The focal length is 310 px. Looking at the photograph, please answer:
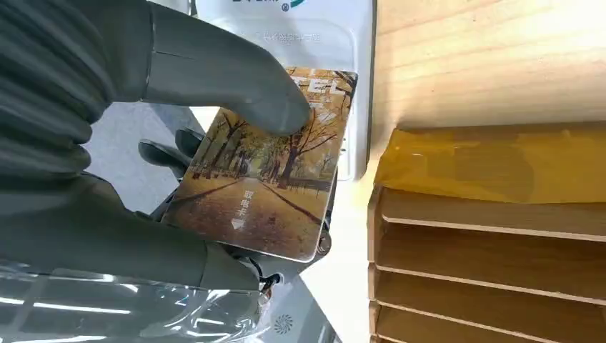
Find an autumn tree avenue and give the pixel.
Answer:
(268,168)

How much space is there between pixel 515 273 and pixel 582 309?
35 millimetres

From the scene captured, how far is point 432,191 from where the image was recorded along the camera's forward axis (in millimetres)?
156

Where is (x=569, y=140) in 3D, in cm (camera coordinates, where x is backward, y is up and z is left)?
(-14.8, 1.6, -12.9)

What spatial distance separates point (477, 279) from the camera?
150 millimetres

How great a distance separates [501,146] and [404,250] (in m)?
0.074

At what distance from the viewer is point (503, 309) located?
154mm

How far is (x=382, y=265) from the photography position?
0.557 feet

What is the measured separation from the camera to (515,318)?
15.0 centimetres

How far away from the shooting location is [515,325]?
0.483ft

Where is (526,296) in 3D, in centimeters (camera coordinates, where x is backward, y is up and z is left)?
(-15.6, -6.2, -11.4)

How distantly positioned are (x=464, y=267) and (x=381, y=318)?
6.4 centimetres

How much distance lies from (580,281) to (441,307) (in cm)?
6.2

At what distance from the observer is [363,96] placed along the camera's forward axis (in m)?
0.178

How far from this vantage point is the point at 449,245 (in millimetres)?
169

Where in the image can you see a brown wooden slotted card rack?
[494,236]
